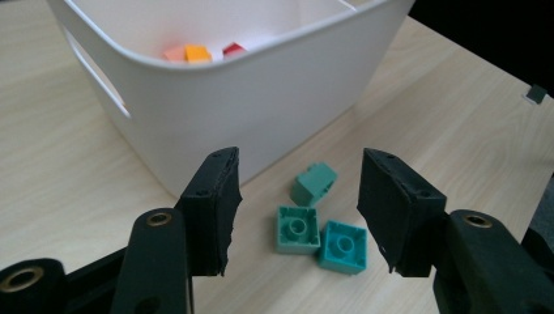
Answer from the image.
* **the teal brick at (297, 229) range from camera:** 9.0 inches
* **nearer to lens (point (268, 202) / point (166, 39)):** Point (268, 202)
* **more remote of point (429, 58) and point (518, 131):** Point (429, 58)
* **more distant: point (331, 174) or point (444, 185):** Point (444, 185)
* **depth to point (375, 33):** 8.2 inches
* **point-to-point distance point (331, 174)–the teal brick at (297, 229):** 2.1 inches
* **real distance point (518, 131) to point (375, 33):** 11.5 inches
